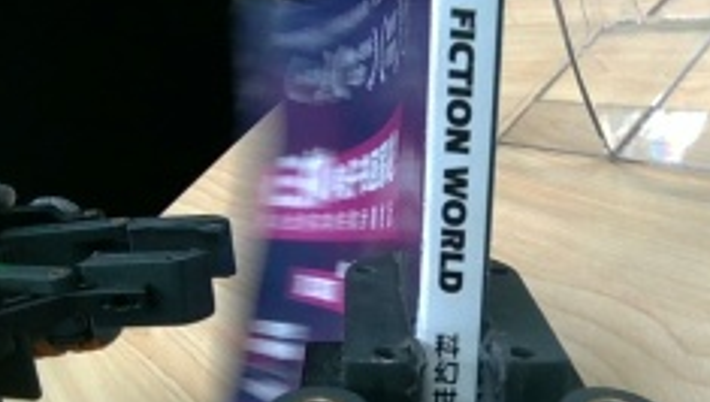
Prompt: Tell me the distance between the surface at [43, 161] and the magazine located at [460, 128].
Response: 139.0 cm

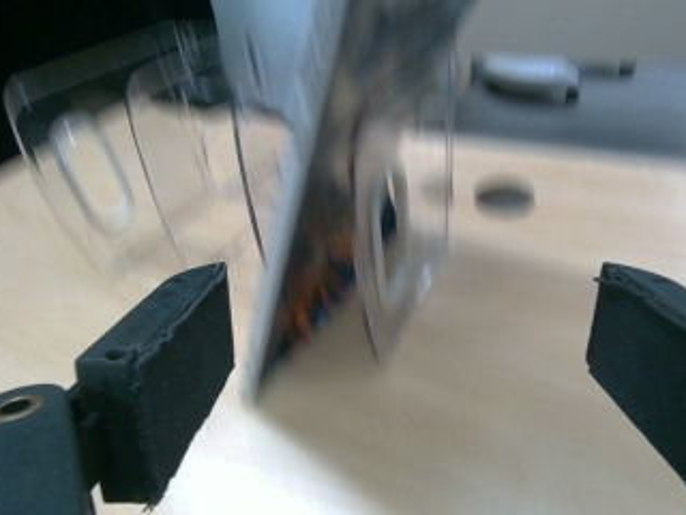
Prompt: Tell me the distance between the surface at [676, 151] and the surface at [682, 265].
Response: 143.9 cm

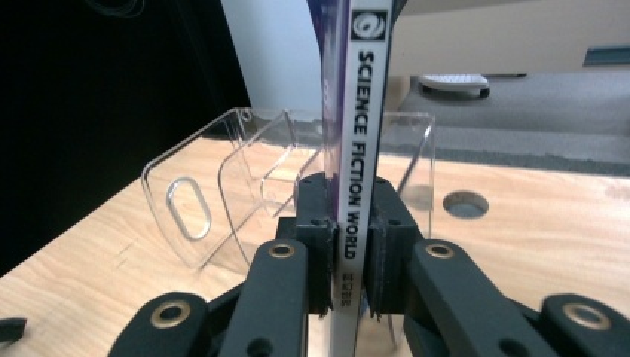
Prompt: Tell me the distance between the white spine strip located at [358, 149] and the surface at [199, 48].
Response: 165.8 cm

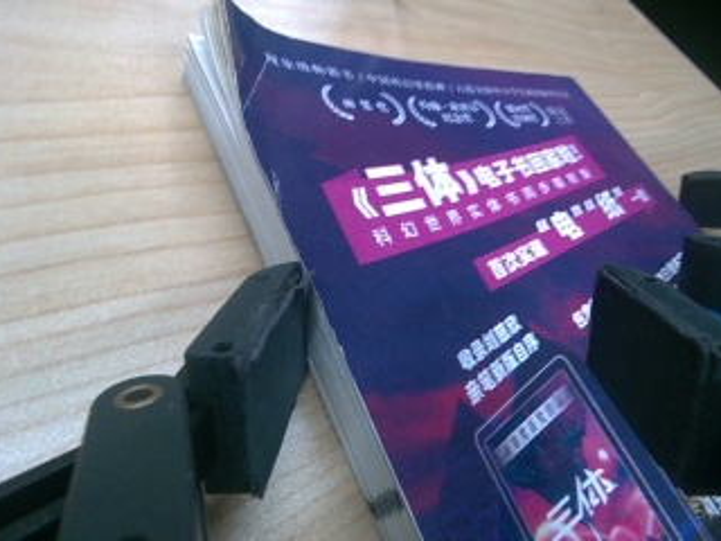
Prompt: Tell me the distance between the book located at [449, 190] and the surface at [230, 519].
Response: 10.4 cm

